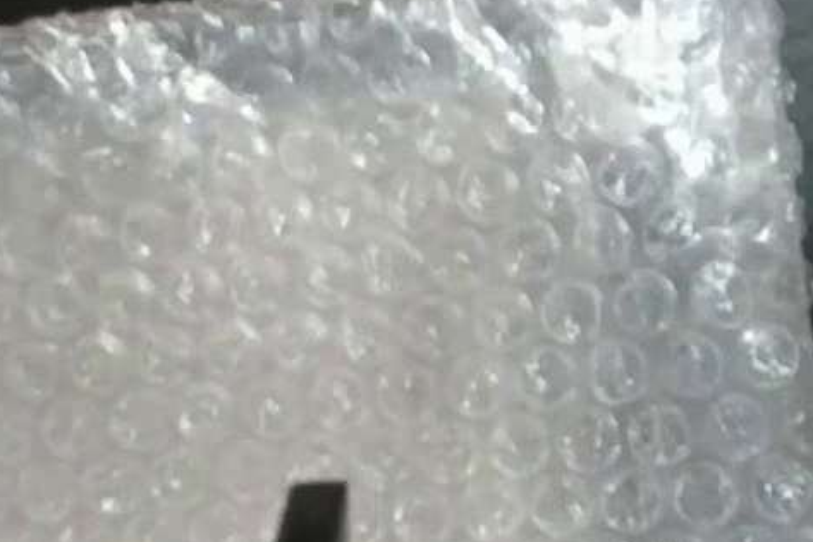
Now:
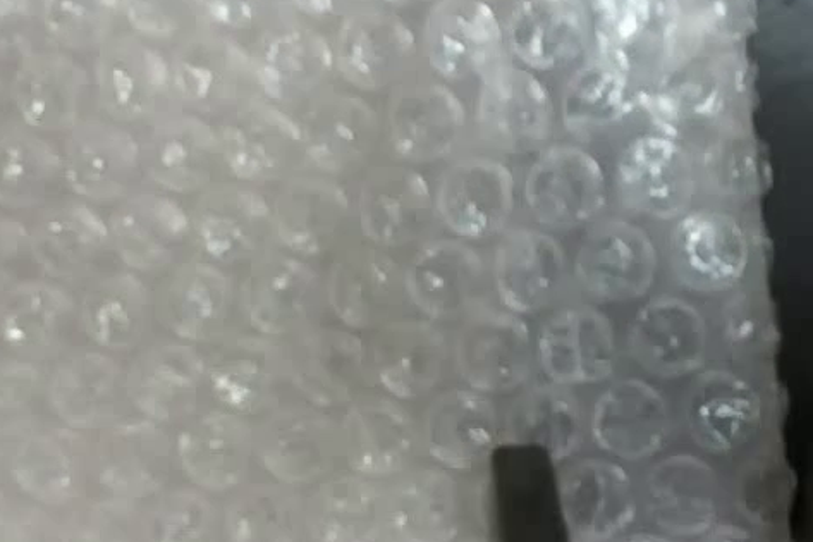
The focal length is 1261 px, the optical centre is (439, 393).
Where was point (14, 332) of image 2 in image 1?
[187, 424]
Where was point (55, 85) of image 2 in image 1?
[220, 219]
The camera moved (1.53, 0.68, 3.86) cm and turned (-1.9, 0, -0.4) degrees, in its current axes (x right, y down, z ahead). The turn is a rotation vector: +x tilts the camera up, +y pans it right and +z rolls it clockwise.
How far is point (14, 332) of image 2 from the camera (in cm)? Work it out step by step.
Same point in image 1: (187, 424)
Lens distortion: small
Without the rotation = (187, 424) rotated by (1.9, 0, 0.4) degrees = (187, 380)
Disparity in x = 187 − 14 = 173 px
Pixels from centre = 187 − 439 = -252 px
Depth = (focal length × move right − pixels from centre × move ahead) ÷ disparity = (1261 × 1.53 − (-252) × 3.86) ÷ 173 = (1929.33 − (-972.72)) ÷ 173 = 2902.05 ÷ 173 = 16.8 cm
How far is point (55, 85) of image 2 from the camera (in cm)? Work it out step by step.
Same point in image 1: (220, 219)
Lens distortion: small
Without the rotation = (220, 219) rotated by (1.9, 0, 0.4) degrees = (220, 175)
Disparity in x = 220 − 55 = 165 px
Pixels from centre = 220 − 439 = -219 px
Depth = (focal length × move right − pixels from centre × move ahead) ÷ disparity = (1261 × 1.53 − (-219) × 3.86) ÷ 165 = (1929.33 − (-845.34)) ÷ 165 = 2774.67 ÷ 165 = 16.8 cm
